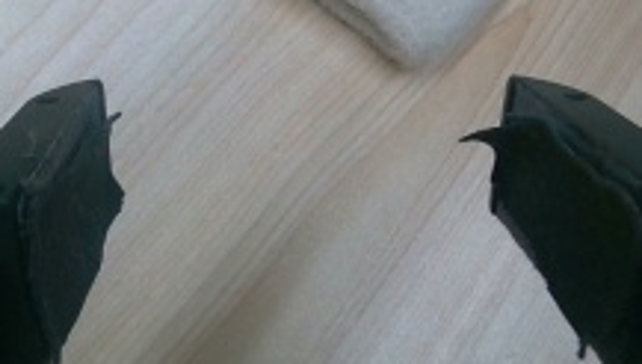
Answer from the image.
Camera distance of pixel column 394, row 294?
17.0cm.
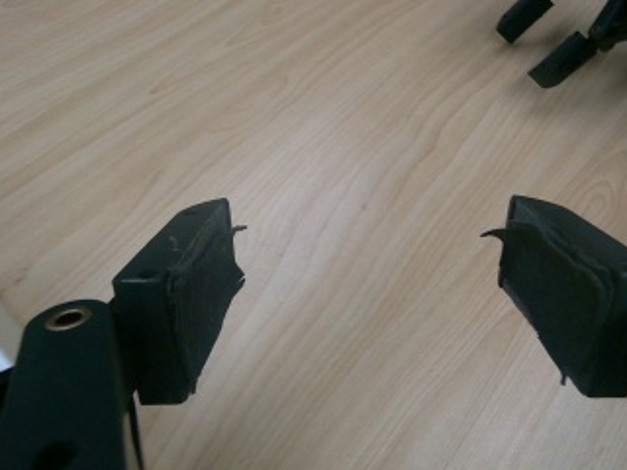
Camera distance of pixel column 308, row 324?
24.1cm.
